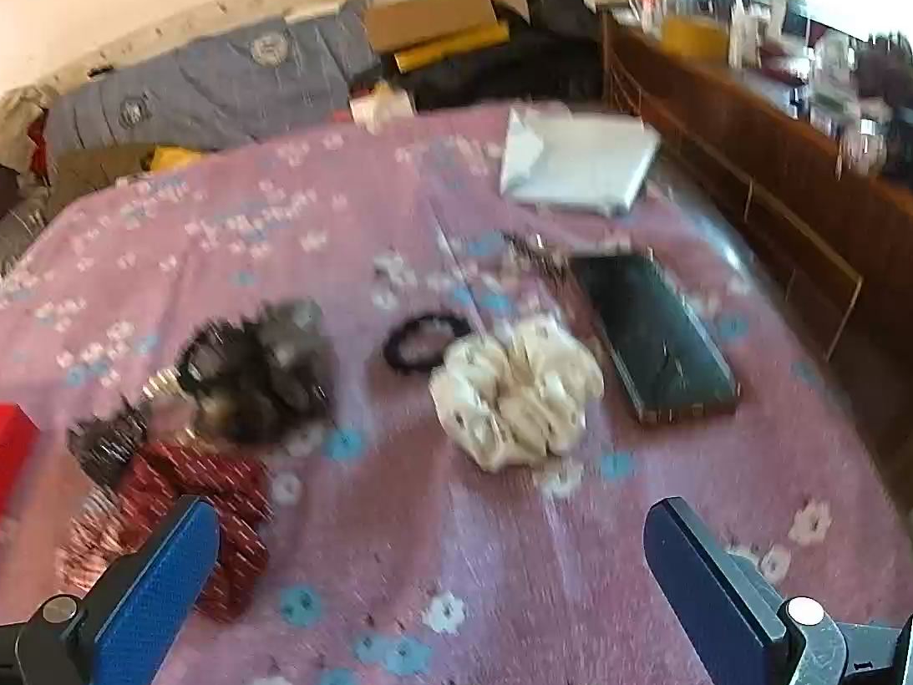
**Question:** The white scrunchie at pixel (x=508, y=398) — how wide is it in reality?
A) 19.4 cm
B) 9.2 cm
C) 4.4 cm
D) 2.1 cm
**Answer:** B

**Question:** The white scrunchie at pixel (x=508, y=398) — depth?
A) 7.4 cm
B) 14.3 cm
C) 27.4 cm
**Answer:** C

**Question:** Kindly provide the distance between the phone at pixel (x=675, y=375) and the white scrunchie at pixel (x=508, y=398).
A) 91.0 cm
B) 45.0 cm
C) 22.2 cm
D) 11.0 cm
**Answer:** D

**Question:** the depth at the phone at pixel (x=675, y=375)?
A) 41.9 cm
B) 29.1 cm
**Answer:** B

